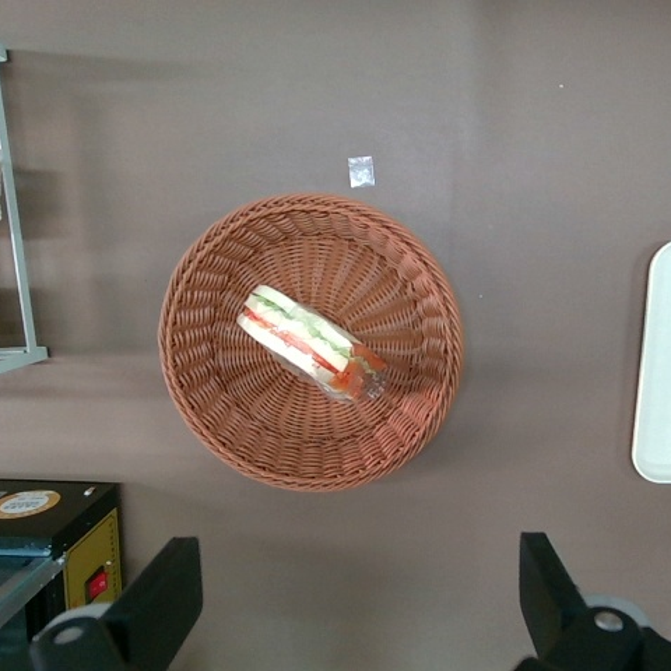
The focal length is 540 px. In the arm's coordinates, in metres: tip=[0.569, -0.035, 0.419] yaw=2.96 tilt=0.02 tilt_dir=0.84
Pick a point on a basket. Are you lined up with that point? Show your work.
Basket: at (347, 262)
Going straight down, the gripper lands at: (386, 323)
Offset right in the picture ~ -0.039 m
Offset up in the picture ~ 0.063 m
Picture right, in the arm's axes = (cos(yaw), sin(yaw)) = (cos(2.96), sin(2.96)) = (-0.984, 0.181)
Picture up, in the arm's axes = (-sin(yaw), cos(yaw)) = (-0.181, -0.984)
Move = offset right * picture right + offset up * picture up = -0.039 * (-0.984, 0.181) + 0.063 * (-0.181, -0.984) = (0.027, -0.069) m
Goal = tip + move = (0.569, -0.035) + (0.027, -0.069) = (0.596, -0.104) m
Length of the move = sqrt(0.027**2 + (-0.069)**2) = 0.074 m
Lined up (within 0.02 m)? 0.074 >= 0.02, so no
